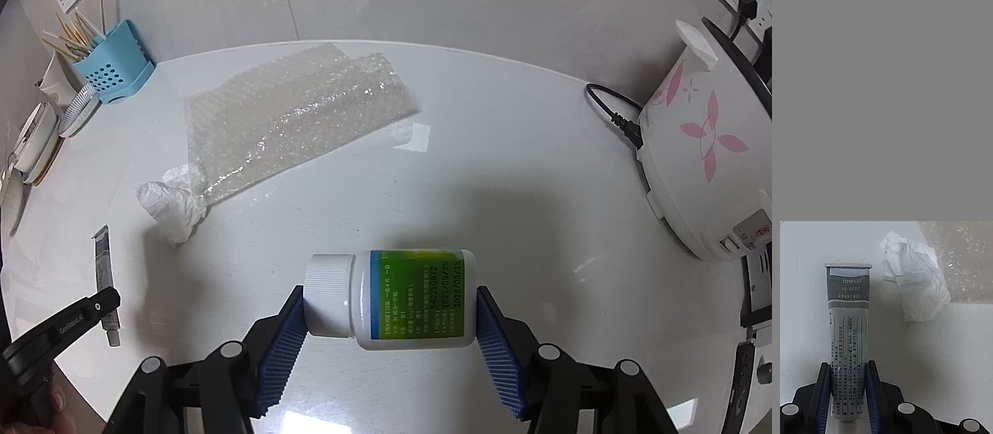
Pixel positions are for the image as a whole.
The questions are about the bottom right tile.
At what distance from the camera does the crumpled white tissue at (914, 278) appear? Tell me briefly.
Roughly 7.3 inches from the viewpoint.
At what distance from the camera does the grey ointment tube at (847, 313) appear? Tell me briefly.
Roughly 4.8 inches from the viewpoint.
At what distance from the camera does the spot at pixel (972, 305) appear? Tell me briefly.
Roughly 9.0 inches from the viewpoint.
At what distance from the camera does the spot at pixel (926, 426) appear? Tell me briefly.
Roughly 2.8 inches from the viewpoint.
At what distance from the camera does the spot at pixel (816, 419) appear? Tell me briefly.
Roughly 2.9 inches from the viewpoint.
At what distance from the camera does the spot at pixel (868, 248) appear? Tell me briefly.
Roughly 8.4 inches from the viewpoint.
